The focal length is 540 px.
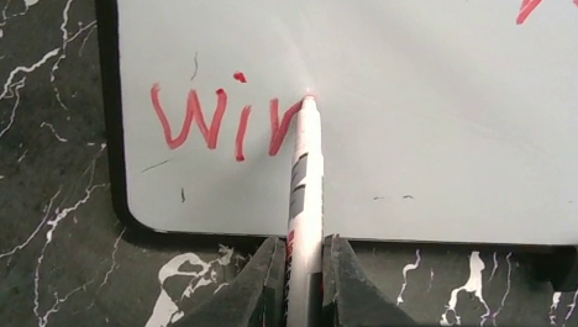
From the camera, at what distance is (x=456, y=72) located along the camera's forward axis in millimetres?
190

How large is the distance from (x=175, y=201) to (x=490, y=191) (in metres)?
0.136

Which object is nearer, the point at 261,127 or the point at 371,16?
the point at 371,16

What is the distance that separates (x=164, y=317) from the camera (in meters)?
0.244

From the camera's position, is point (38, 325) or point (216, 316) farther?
point (38, 325)

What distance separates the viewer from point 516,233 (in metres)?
0.251

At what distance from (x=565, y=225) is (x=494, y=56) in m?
0.111

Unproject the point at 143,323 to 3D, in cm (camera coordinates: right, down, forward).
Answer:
(-6.4, 7.2, 24.2)

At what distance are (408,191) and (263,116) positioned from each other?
0.074 m

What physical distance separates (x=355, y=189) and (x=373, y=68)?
5.9 cm

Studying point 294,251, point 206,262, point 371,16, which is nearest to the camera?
point 294,251

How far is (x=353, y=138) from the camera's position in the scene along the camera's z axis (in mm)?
208

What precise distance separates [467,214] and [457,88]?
0.233 ft

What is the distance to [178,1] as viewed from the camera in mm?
167

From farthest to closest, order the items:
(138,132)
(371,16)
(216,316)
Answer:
(138,132), (371,16), (216,316)

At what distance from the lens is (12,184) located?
0.247 m

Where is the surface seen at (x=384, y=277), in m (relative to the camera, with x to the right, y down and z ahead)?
(0.049, 0.058, 0.267)

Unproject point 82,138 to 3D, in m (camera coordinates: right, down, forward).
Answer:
(-0.095, -0.011, 0.257)

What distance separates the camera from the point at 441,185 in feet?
0.745

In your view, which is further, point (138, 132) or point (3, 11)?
point (3, 11)

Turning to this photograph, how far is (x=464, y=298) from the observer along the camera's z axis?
0.272m

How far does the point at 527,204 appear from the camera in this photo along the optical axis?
0.238 metres
